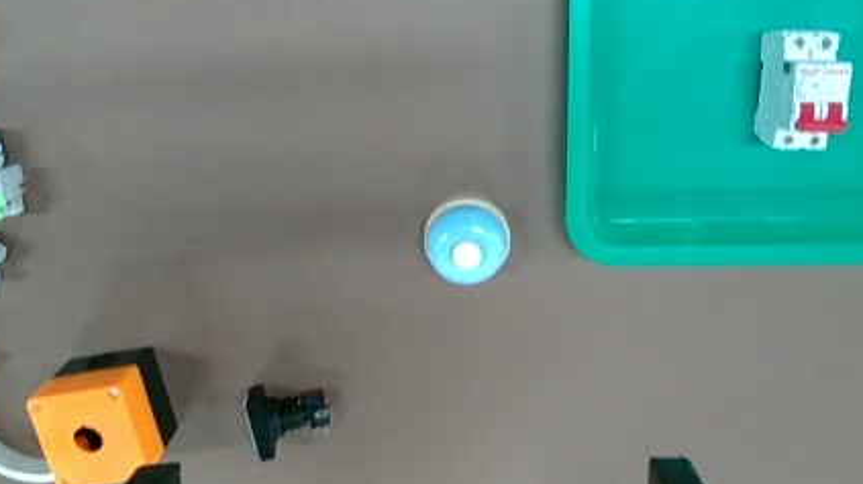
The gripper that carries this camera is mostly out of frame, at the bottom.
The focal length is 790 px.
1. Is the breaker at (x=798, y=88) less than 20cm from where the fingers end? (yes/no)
no
